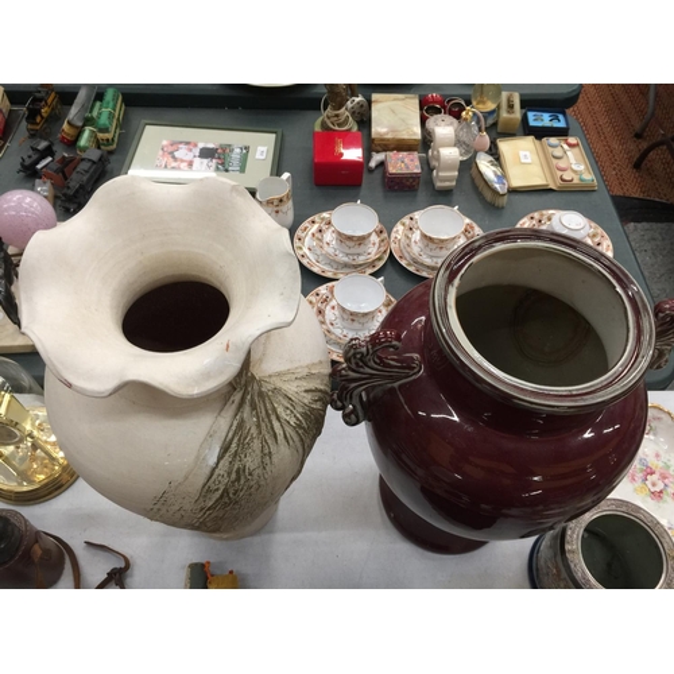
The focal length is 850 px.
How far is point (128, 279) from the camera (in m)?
0.86
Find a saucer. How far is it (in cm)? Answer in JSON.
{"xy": [589, 239], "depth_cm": 135.7}
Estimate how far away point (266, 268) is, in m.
0.83
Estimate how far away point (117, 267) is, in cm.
85.6
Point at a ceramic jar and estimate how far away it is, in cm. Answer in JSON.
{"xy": [178, 352], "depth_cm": 81.7}
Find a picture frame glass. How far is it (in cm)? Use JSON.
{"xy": [202, 154], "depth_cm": 146.6}
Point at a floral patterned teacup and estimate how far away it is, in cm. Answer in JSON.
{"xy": [359, 301], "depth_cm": 126.6}
